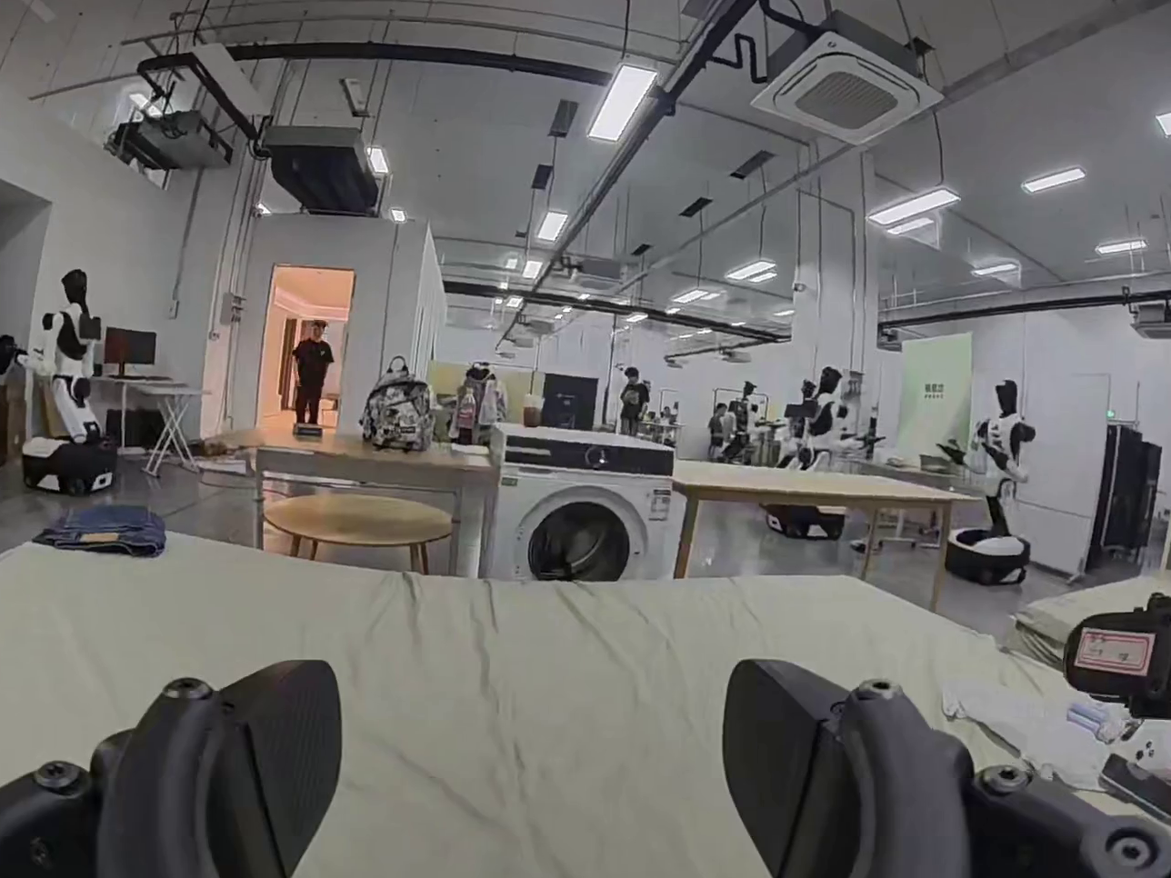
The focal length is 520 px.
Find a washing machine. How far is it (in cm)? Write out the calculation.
Position in the image: (582, 503)
Edges: (496, 500), (670, 510)
Size in pixels = √((670 - 496)² + (510 - 500)²) = 174 px
Physical size ≈ 59.2 cm
Depth = focal length · physical size / size in pixels = 520 · 59.2 / 174 = 176.9 cm
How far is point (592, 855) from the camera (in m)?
0.360
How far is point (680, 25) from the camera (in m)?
4.342
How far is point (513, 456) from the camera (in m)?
1.626
